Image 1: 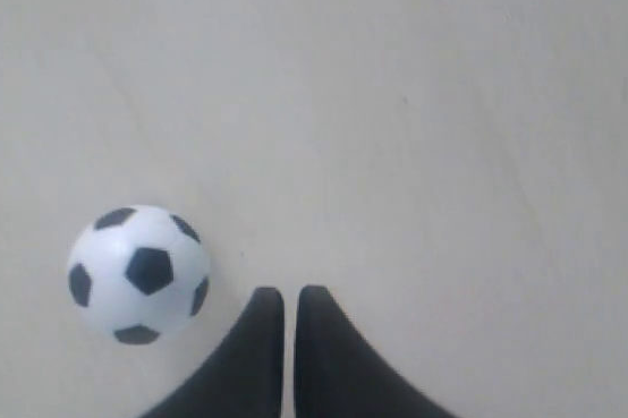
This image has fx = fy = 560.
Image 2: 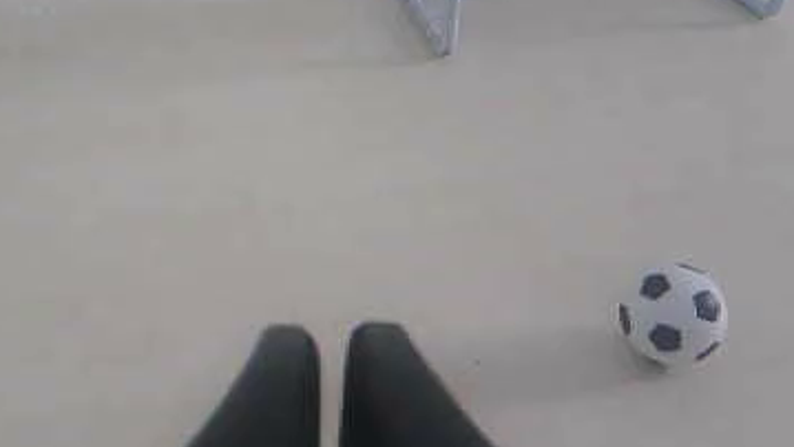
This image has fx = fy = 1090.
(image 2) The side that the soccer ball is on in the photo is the right.
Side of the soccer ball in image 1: left.
